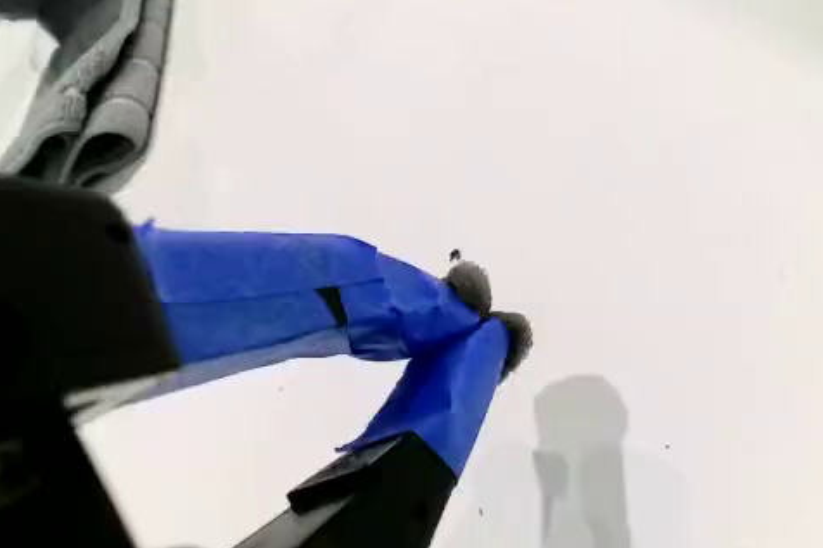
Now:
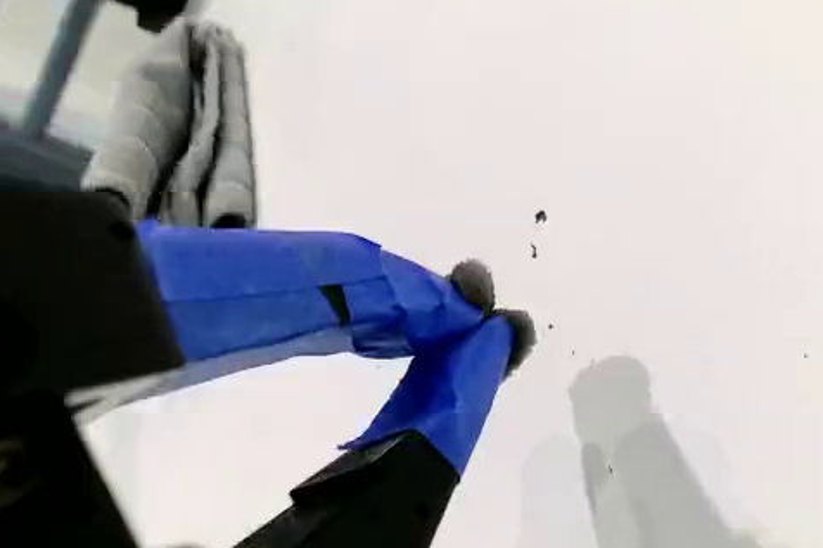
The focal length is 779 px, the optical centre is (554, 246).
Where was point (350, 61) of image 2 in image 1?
[282, 35]
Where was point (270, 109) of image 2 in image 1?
[188, 58]
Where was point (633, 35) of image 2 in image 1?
[568, 104]
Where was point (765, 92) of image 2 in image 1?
[674, 196]
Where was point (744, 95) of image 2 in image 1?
[655, 193]
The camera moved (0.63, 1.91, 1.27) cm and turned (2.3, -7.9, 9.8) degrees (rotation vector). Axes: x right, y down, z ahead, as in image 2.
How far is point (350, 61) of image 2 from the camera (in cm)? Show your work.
In image 1: (282, 35)
Lens distortion: small
With the camera's turn undone = (282, 35) rotated by (-2.3, 7.9, -9.8) degrees = (372, 114)
Shift in y = 114 - 61 = 53 px
Pixels from centre = 114 - 246 = -132 px
Depth = (focal length * move down - pixels from centre * move ahead) / shift = (779 * 1.91 - (-132) * 1.27) / 53 = (1487.89 - (-167.64)) / 53 = 1655.53 / 53 = 31.2 cm
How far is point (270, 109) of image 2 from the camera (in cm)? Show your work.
In image 1: (188, 58)
Lens distortion: small
With the camera's turn undone = (188, 58) rotated by (-2.3, 7.9, -9.8) degrees = (292, 152)
Shift in y = 152 - 109 = 43 px
Pixels from centre = 152 - 246 = -94 px
Depth = (focal length * move down - pixels from centre * move ahead) / shift = (779 * 1.91 - (-94) * 1.27) / 43 = (1487.89 - (-119.38)) / 43 = 1607.27 / 43 = 37.4 cm
